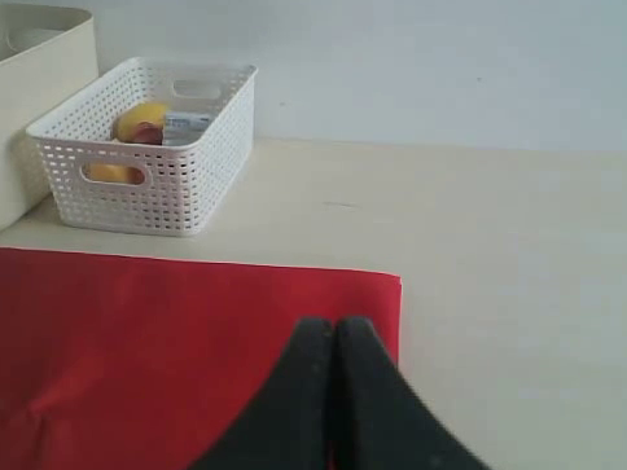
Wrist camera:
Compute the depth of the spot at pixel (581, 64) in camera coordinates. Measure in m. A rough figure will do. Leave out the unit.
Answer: 0.62
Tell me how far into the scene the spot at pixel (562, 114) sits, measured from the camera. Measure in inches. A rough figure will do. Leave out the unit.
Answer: 26
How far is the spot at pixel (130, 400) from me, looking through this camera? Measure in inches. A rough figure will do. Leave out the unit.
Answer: 15
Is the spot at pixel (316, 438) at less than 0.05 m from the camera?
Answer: Nope
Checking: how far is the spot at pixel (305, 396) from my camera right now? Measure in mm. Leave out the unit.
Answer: 89
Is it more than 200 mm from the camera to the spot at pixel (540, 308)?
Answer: Yep
